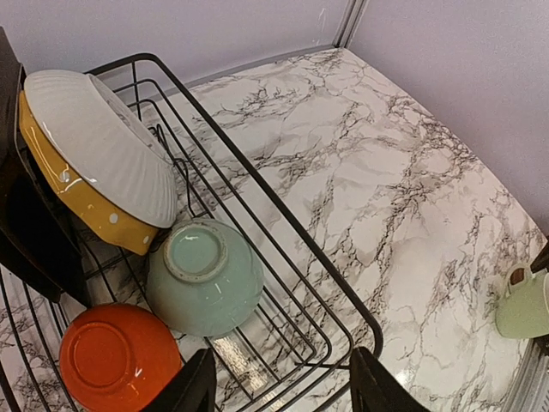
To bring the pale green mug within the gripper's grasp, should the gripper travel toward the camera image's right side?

Yes.

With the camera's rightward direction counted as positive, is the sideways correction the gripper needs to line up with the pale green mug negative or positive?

Positive.

